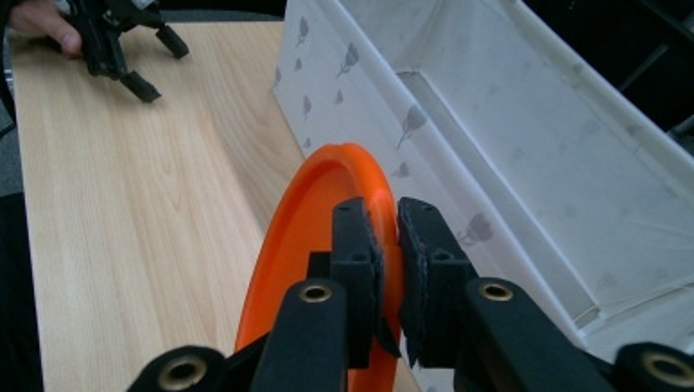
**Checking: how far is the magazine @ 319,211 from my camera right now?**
I don't see any magazine in this image.

**Point to the orange plate, then give the depth in centimetres.**
318,221, 21.5 centimetres

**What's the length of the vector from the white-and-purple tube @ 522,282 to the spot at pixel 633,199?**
There isn't a white-and-purple tube in this view.

**What distance is the spot at pixel 155,15 from the camera at?**
About 47.4 centimetres

